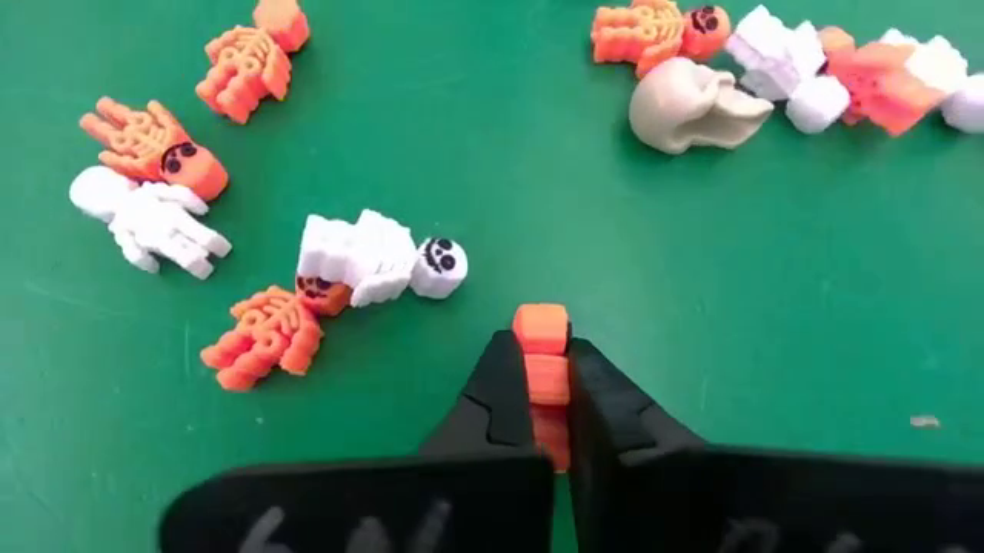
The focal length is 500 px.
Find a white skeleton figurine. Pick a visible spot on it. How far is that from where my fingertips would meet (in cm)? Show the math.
Where the fingertips would meet: pixel (542, 363), depth ≈ 10.9 cm
White skeleton figurine: pixel (145, 209), depth ≈ 11.1 cm
Forward = object depth − fingertip depth = 11.1 − 10.9 = 0.2 cm
Right of the fingertips ≈ -8.9 cm
Down from the fingertips ≈ -3.4 cm
Distance = √(forward² + right² + down²) = √(0.2² + (-8.9)² + (-3.4)²) = 9.5 cm
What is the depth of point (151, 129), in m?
0.118
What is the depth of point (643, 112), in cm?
12.3
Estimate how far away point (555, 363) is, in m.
0.097
